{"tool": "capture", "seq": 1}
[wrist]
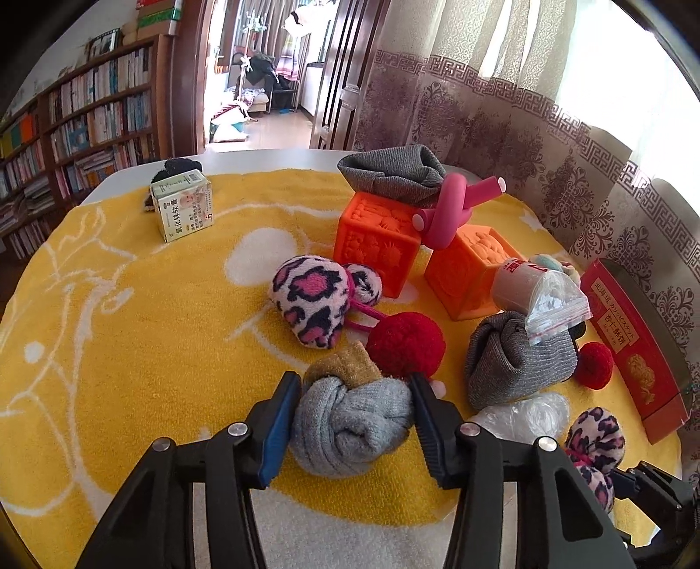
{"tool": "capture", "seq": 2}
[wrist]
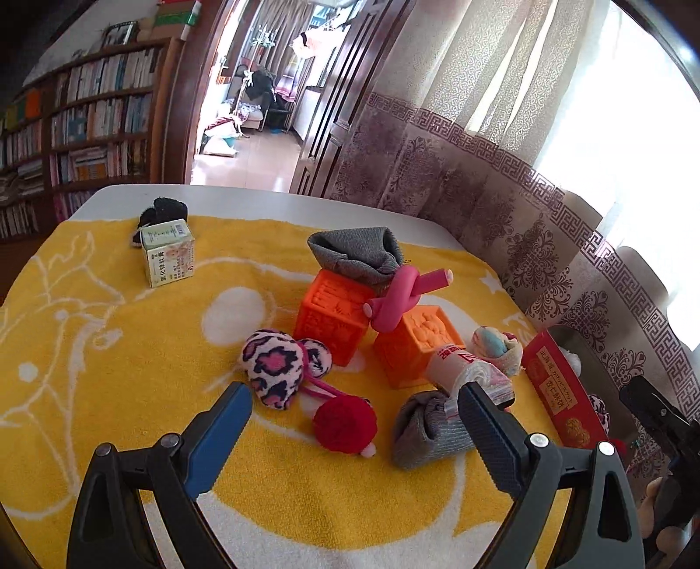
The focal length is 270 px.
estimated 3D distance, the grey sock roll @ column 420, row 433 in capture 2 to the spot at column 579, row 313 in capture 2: 452 millimetres
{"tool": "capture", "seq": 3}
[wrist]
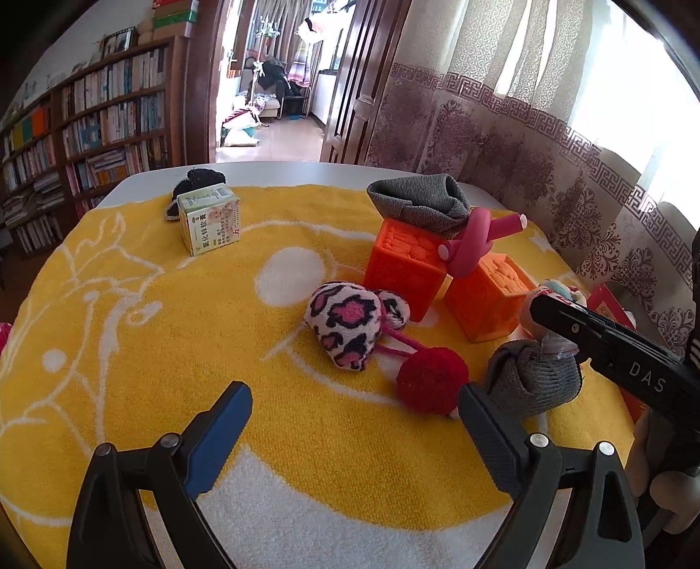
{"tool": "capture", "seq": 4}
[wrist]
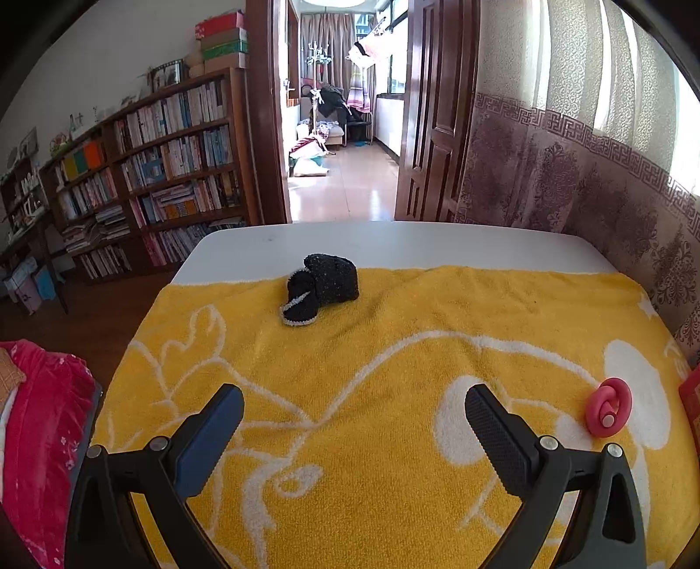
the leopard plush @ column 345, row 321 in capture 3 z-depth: 148 millimetres
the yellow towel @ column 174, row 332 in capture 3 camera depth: 153 millimetres
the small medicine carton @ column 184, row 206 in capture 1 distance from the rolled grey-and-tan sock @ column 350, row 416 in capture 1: 209 millimetres
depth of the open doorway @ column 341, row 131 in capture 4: 3415 millimetres
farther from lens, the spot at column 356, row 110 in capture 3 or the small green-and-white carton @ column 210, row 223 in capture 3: the spot at column 356, row 110 in capture 3
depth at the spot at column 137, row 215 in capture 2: 279 millimetres
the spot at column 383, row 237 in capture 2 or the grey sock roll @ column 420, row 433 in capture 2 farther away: the spot at column 383, row 237 in capture 2
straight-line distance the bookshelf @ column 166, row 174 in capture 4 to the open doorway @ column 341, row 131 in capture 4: 3177 millimetres
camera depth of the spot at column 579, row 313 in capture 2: 381 millimetres
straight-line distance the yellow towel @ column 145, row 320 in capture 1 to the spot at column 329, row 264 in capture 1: 129 millimetres
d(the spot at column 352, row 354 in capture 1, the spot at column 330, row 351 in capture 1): 48 millimetres
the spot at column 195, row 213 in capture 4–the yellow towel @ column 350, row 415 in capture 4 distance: 1513 millimetres
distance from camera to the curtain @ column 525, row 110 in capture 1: 323 millimetres
